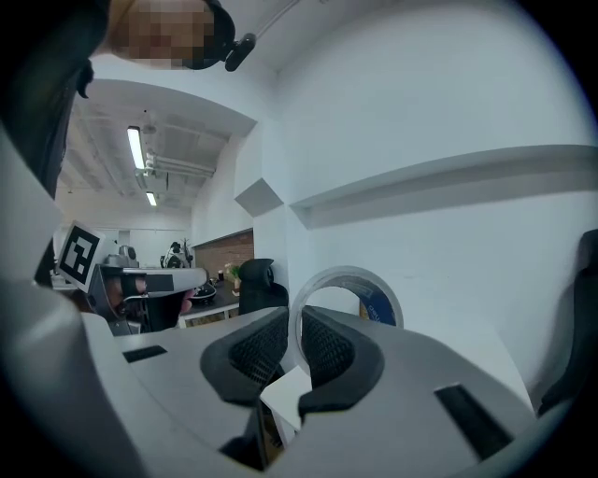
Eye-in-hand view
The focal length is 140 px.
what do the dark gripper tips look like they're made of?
They look like black textured rubber or soft plastic.
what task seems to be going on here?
Gripping a ring-shaped object
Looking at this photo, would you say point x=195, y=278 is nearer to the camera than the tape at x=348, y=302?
Yes
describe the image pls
A fisheye view from a gripper with black textured fingers at a round ring-shaped object, in a white-walled office with desks, a black chair and ceiling lights, and a person with a blurred face at the top left.
